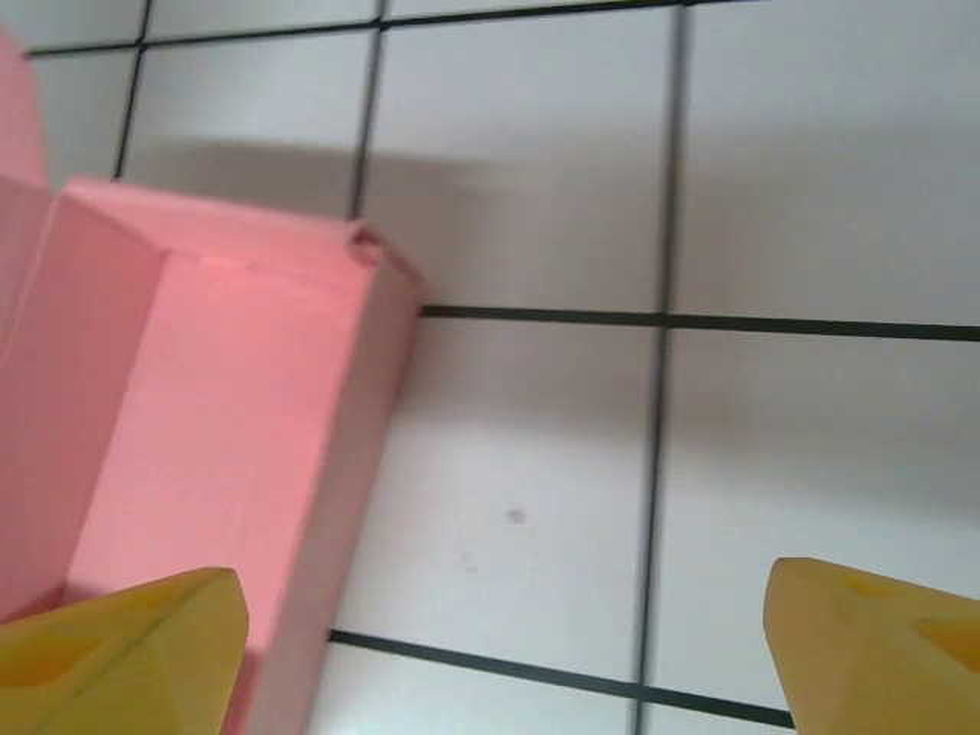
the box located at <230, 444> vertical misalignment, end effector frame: 3.7 cm down
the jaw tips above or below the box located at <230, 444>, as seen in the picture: Below
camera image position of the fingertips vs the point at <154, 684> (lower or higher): Higher
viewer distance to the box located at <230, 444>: 19.8 cm
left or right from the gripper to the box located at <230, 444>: Left
